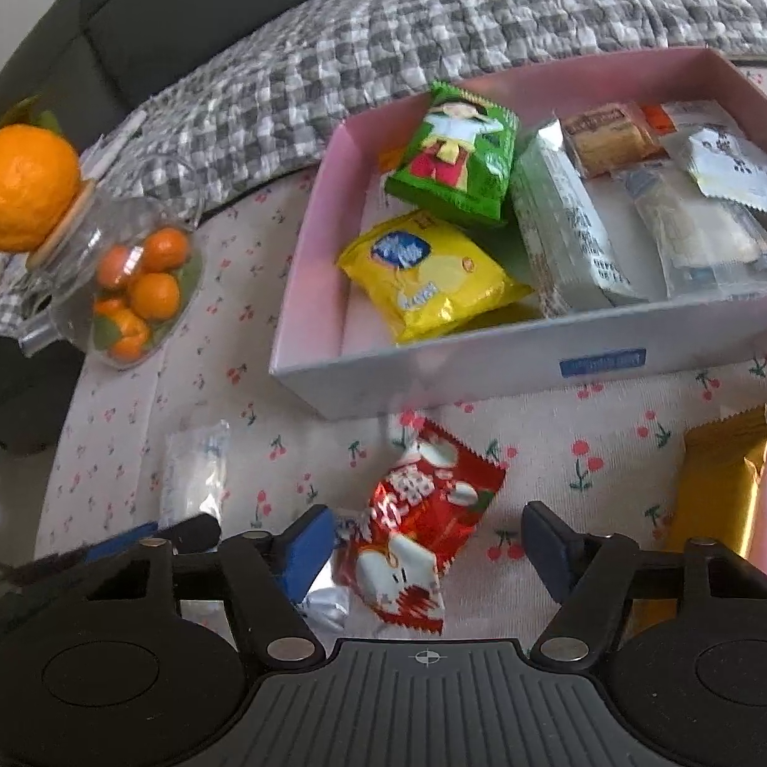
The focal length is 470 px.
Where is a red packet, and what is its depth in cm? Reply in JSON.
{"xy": [433, 497], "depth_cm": 15.6}
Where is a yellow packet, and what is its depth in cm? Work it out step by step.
Position in the image: (416, 265)
Opposite edges: (380, 312), (473, 242)
Size in the image = √((473 − 380)² + (312 − 242)²) = 116 px
Physical size ≈ 5.3 cm
Distance = focal length × physical size / size in the image = 470 × 5.3 / 116 = 21.5 cm
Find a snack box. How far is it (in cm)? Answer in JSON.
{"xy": [325, 316], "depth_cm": 21.9}
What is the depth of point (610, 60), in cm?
20.9
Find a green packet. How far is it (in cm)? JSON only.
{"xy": [454, 169], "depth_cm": 18.9}
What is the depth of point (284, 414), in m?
0.233
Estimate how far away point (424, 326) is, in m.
0.189
